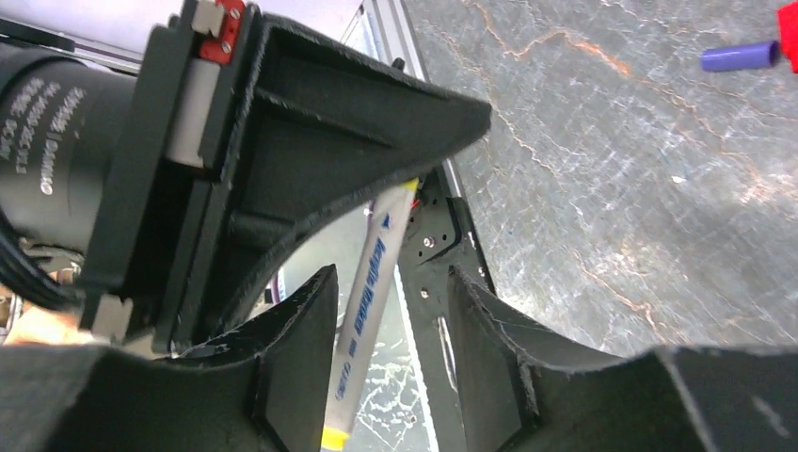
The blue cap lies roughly 22.6 cm from the fingertips.
